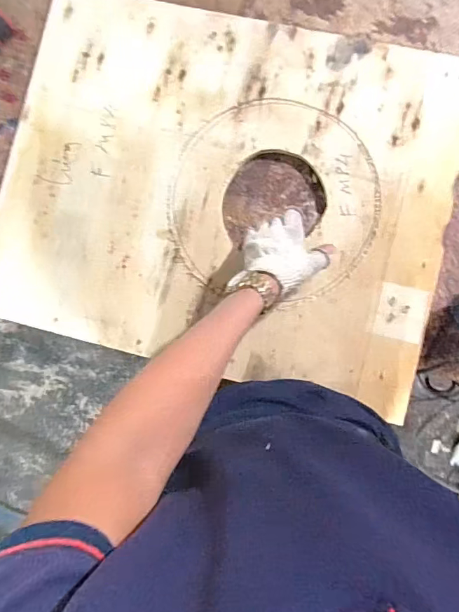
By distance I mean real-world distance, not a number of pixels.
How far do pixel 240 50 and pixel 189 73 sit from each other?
0.274ft

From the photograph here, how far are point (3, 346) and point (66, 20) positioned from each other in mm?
1040

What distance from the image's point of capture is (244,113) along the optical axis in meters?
0.644

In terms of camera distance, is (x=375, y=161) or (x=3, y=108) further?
(x=3, y=108)

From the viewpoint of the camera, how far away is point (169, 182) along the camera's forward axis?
65.2 centimetres

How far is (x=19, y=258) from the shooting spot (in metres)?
0.672

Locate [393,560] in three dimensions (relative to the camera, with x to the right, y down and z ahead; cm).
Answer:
(8.9, 13.7, 23.7)

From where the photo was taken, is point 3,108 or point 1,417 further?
point 1,417

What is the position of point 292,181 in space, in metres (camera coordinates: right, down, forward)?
(0.094, -0.185, 0.644)

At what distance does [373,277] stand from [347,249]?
5.4 centimetres

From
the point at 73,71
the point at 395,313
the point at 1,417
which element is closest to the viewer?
the point at 395,313

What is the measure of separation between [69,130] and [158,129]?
138 millimetres

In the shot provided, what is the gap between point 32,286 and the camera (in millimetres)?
671

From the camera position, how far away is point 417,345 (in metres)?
0.601

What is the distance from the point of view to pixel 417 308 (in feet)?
1.971

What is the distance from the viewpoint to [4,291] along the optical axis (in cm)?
67.4

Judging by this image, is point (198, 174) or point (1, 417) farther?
point (1, 417)

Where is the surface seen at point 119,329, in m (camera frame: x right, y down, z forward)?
(-0.162, 0.034, 0.657)

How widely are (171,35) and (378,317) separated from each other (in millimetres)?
518

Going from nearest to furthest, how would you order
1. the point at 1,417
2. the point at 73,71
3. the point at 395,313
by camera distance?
the point at 395,313 < the point at 73,71 < the point at 1,417

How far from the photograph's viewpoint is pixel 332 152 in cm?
62.4

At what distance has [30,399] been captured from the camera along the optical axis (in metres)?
1.429

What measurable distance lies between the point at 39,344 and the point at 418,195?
1200 millimetres
